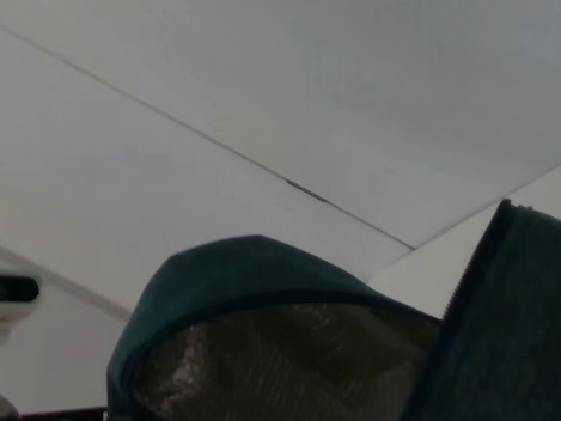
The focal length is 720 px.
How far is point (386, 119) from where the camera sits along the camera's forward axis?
54.5cm

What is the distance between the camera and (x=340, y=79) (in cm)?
52.4

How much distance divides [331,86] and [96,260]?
0.649m

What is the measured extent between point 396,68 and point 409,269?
256 mm

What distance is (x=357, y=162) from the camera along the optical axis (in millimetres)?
602

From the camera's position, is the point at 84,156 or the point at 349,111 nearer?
the point at 349,111

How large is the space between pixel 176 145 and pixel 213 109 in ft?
0.276

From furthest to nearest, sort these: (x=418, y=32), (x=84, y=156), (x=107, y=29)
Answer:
(x=84, y=156)
(x=107, y=29)
(x=418, y=32)

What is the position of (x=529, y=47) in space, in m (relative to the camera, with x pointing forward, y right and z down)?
(0.445, 0.154, -0.101)

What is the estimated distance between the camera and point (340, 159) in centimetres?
60.7

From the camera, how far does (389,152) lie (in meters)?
0.578

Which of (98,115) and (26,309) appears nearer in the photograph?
(26,309)

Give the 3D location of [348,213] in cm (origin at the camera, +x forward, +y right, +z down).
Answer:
(66.8, 6.3, 0.3)

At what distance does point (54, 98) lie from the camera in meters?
0.689

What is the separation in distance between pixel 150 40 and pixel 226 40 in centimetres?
6.8

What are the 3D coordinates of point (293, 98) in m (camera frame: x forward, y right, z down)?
(0.559, 0.010, -0.087)

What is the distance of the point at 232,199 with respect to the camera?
2.363 ft

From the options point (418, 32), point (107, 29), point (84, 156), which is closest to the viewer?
point (418, 32)

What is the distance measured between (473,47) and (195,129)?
0.270 meters

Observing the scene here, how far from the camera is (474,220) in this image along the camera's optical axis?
2.006ft

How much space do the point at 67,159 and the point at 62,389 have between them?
61.9 cm

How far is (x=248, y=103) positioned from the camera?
0.582 metres
